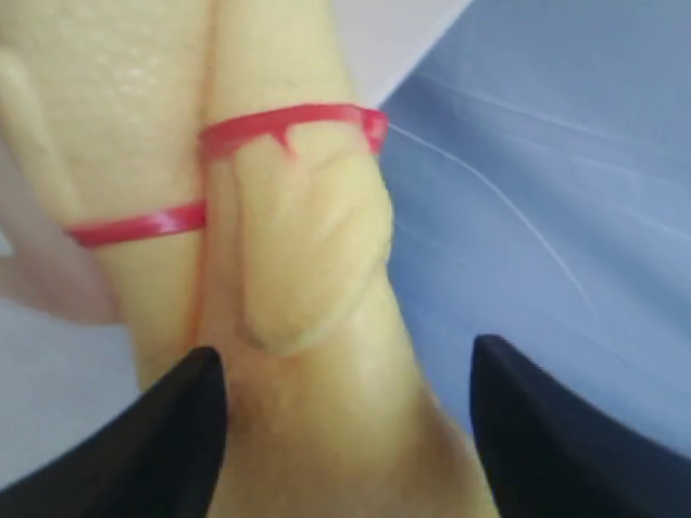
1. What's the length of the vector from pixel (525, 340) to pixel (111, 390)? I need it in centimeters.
57.6
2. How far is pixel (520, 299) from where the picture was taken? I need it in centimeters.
74.2
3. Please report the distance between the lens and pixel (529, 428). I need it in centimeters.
8.9
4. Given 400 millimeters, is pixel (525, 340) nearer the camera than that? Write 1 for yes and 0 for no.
0
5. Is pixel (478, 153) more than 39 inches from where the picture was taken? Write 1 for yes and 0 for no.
0
